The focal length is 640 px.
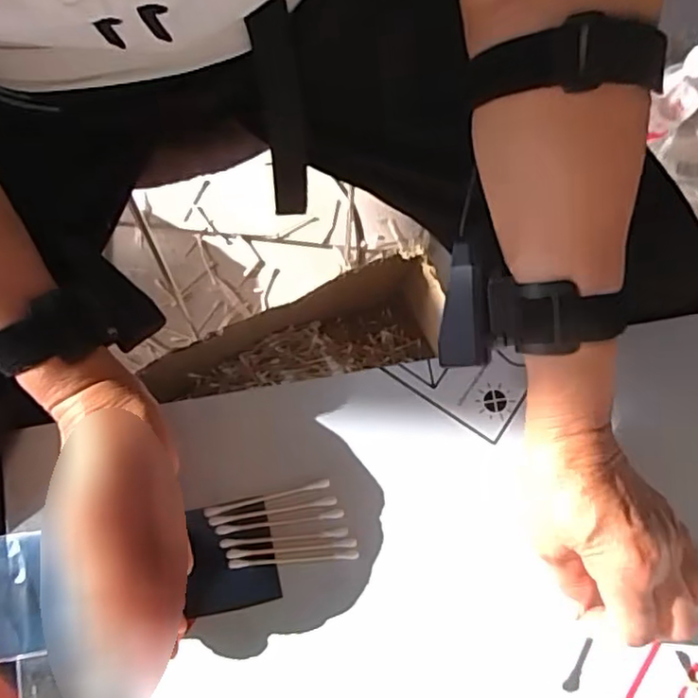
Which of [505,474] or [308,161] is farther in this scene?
[308,161]

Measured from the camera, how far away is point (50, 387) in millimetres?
324

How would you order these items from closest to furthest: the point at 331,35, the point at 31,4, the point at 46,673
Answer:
the point at 31,4, the point at 46,673, the point at 331,35

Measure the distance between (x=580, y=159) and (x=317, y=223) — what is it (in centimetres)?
65.6

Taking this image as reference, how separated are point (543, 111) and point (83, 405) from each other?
255 mm

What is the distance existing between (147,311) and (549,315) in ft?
0.75

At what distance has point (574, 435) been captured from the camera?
1.032 ft

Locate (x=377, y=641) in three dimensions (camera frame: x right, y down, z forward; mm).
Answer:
(16, 167, 347)

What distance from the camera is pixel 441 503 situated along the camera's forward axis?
1.222 ft

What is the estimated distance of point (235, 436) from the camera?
14.73 inches

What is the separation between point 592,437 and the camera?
314 mm

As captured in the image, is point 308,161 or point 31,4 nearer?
point 31,4

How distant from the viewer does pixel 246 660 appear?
34.2cm

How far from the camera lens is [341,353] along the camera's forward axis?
794mm

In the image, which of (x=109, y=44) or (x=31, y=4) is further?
(x=109, y=44)

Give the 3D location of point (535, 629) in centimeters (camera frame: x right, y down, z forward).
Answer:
(10.6, 16.0, 34.8)

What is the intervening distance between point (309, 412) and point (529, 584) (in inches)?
6.36

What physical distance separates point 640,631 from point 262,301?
0.67 meters

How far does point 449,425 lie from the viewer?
385mm

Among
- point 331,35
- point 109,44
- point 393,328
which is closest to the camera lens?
point 109,44

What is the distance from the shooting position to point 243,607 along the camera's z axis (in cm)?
34.9

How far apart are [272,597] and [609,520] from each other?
0.610ft

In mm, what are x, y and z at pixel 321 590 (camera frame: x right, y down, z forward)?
(-16, 139, 353)
